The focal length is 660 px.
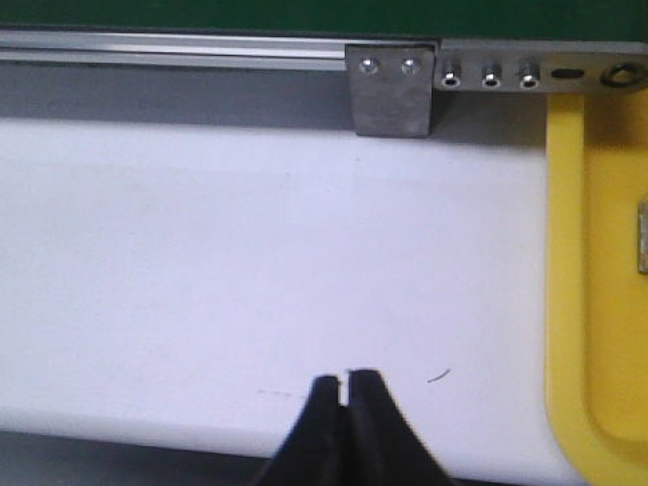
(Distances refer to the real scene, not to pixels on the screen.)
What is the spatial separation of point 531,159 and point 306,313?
12.2cm

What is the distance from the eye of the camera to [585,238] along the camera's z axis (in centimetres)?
25.7

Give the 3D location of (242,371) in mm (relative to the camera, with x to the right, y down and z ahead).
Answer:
(-34, 54, 278)

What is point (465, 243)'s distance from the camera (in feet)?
0.934

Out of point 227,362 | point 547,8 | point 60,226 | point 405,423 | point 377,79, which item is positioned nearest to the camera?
point 405,423

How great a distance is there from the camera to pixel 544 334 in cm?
26.8

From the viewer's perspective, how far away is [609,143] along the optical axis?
291 millimetres

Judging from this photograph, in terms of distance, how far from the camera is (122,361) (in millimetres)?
284

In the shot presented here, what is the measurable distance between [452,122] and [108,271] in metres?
0.170

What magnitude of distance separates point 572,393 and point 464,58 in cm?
12.7

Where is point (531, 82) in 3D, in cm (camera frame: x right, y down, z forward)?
(7.8, -6.1, 24.6)

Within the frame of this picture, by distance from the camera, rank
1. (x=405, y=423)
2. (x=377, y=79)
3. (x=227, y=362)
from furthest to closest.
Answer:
1. (x=227, y=362)
2. (x=377, y=79)
3. (x=405, y=423)

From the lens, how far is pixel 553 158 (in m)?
0.262

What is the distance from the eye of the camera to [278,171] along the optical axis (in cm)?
30.5

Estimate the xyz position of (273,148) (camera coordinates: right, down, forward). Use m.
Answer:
(-0.024, -0.044, 0.309)

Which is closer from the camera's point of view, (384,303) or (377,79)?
(377,79)

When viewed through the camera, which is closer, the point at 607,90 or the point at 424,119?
the point at 607,90

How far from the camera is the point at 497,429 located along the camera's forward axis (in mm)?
259

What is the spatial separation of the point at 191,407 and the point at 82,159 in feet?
0.425

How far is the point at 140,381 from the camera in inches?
11.07

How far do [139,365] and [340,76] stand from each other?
161 millimetres
